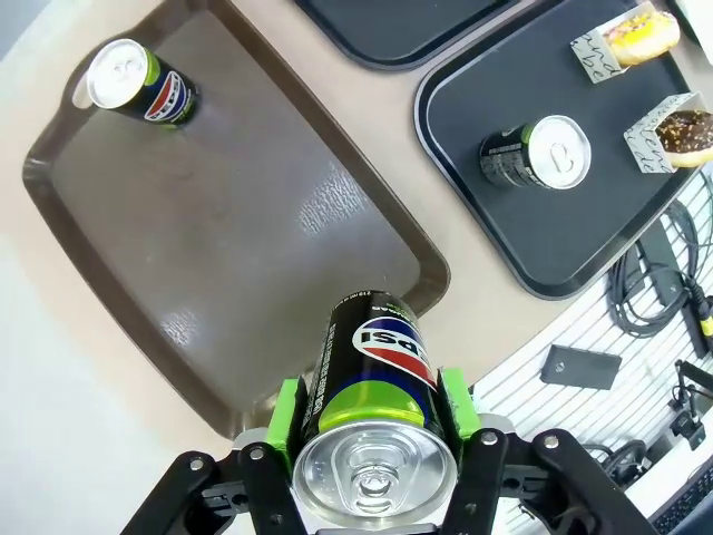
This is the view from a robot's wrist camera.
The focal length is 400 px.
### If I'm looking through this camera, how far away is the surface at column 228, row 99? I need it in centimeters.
33.6 cm

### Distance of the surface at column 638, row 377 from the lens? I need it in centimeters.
58.9 cm

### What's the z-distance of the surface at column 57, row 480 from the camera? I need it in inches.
17.1 in

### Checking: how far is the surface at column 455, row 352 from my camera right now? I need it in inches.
15.6 in

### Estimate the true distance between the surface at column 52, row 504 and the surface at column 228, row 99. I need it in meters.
0.673 m

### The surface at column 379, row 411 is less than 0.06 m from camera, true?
no

